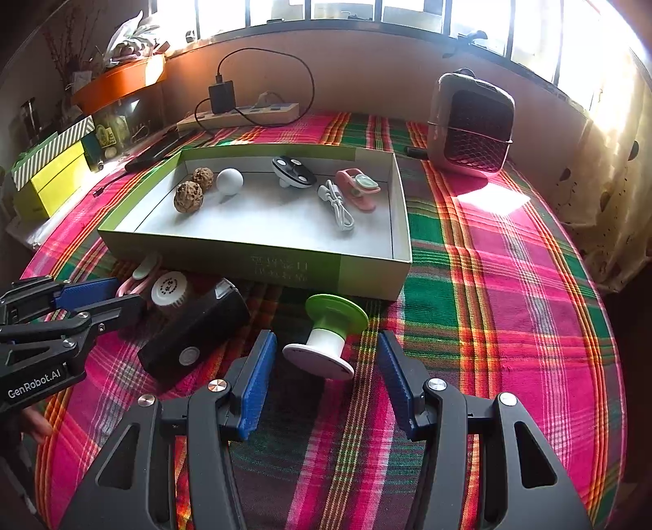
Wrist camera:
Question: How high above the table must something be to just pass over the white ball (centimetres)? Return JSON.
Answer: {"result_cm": 2.6}

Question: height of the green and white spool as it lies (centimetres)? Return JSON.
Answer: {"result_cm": 3.0}

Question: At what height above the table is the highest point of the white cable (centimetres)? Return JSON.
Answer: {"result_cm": 1.9}

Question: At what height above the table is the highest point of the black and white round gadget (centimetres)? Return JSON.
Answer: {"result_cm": 2.9}

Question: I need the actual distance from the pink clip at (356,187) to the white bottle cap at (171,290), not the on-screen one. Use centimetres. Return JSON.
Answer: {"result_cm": 16.0}

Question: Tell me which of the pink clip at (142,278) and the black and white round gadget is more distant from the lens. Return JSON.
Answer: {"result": "black and white round gadget"}

